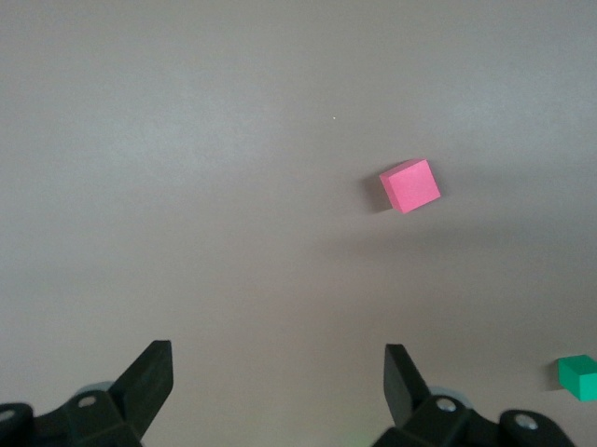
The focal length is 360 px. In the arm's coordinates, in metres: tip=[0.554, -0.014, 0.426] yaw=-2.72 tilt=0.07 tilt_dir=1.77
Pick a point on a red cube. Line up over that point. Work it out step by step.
Red cube: at (410, 185)
Where the gripper would land: (299, 225)
Error right in the picture: about 0.162 m
Error up in the picture: about 0.064 m
Picture right, in the arm's axes = (cos(yaw), sin(yaw)) = (cos(-2.72), sin(-2.72)) = (-0.912, -0.409)
Picture up, in the arm's axes = (-sin(yaw), cos(yaw)) = (0.409, -0.912)
Move = error right * picture right + error up * picture up = 0.162 * (-0.912, -0.409) + 0.064 * (0.409, -0.912) = (-0.122, -0.125) m
New position = tip + move = (0.554, -0.014) + (-0.122, -0.125) = (0.432, -0.139) m
Distance to move = sqrt((-0.122)^2 + (-0.125)^2) = 0.175 m
Lined up already (within 0.02 m)? 0.175 >= 0.02, so no
